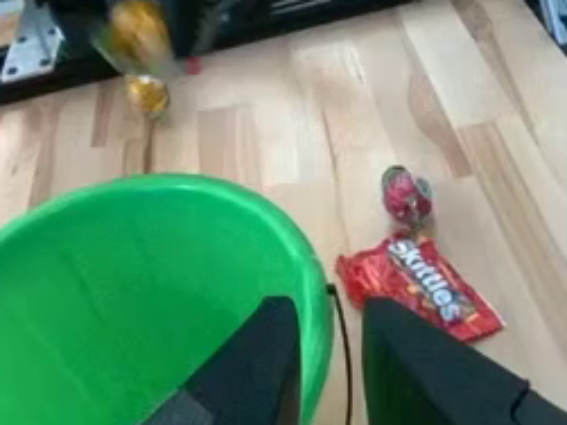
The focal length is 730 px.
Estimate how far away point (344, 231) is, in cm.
44.8
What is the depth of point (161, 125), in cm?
57.0
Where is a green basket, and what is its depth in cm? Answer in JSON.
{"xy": [84, 313], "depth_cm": 34.1}
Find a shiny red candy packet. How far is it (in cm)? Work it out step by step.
Pixel: (400, 272)
Edge pixels: (339, 256), (483, 301)
Size in the image = sqrt((483 - 339)**2 + (301 - 256)**2) = 151 px
True size ~ 8.3 cm
Depth = focal length * true size / size in the image = 730 * 8.3 / 151 = 40.1 cm
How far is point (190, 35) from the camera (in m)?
0.33
